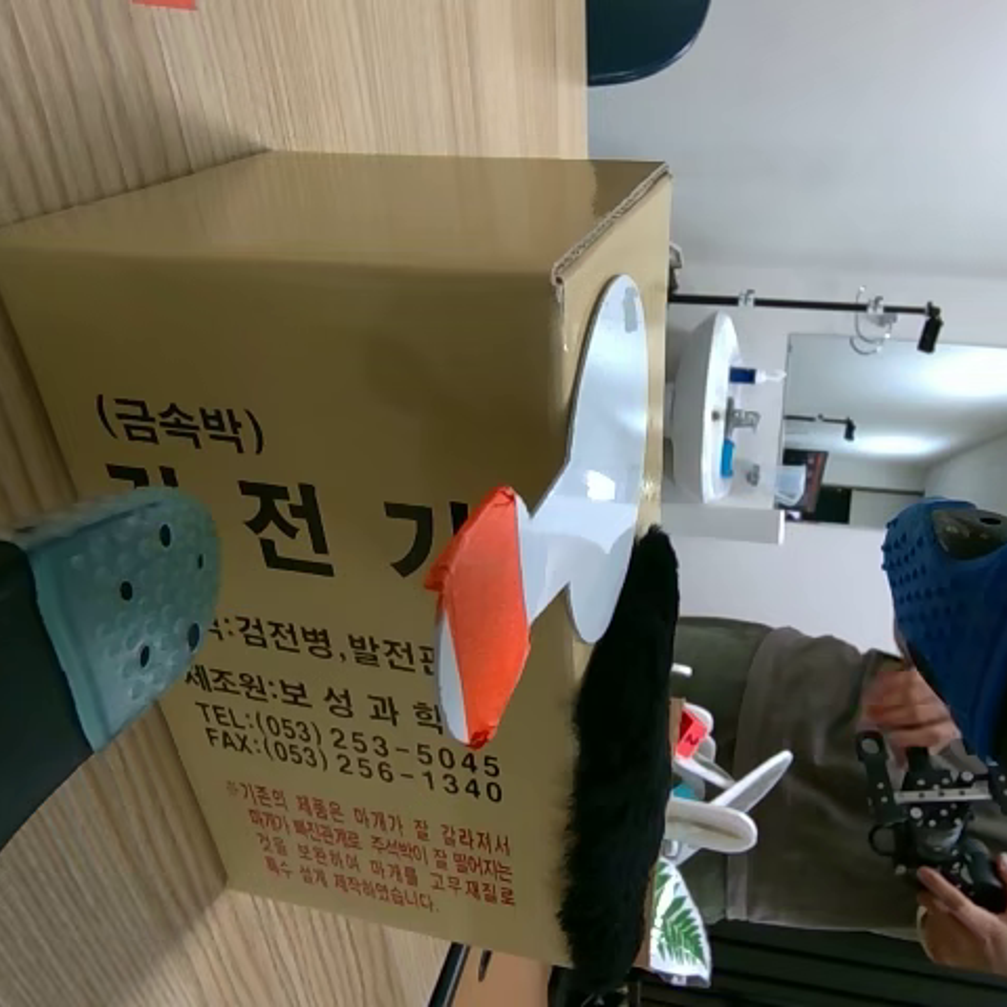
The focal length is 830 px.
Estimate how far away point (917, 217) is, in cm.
209.1
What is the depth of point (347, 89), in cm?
24.3
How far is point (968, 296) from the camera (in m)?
2.429
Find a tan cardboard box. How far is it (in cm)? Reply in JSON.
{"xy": [328, 345], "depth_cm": 12.8}
